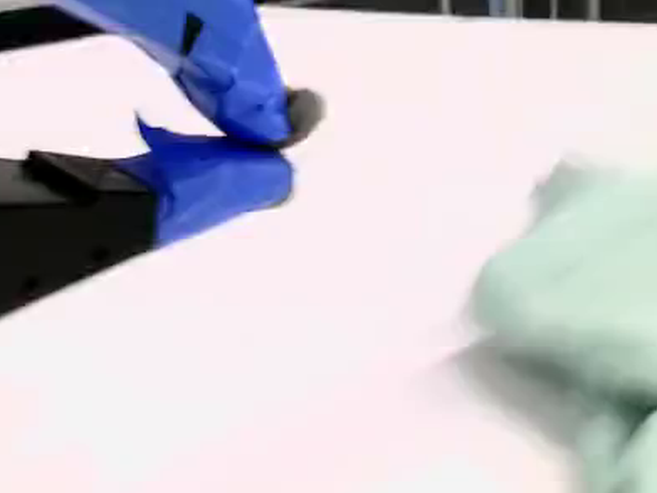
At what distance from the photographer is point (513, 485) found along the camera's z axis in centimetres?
16.8

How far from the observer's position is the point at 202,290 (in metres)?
0.27

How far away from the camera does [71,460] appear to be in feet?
0.61

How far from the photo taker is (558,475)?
0.558ft

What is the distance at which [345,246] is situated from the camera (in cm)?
30.5

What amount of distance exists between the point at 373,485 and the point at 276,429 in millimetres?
32

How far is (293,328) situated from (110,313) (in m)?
0.07

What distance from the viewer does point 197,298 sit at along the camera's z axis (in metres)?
0.27

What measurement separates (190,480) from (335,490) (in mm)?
34

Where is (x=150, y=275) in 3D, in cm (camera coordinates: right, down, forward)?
(-7.0, 1.2, 29.0)

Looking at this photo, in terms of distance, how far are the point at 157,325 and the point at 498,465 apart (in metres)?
0.12

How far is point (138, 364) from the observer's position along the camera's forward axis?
0.23 m

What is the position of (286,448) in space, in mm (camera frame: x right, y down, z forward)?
(-10, 53, 185)

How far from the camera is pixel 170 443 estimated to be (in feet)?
0.63

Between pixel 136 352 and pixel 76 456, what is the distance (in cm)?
5.1

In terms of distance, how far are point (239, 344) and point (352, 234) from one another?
9.9 centimetres

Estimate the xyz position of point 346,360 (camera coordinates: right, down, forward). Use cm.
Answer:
(0.6, 3.7, 22.1)

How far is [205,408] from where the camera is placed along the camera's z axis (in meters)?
0.20
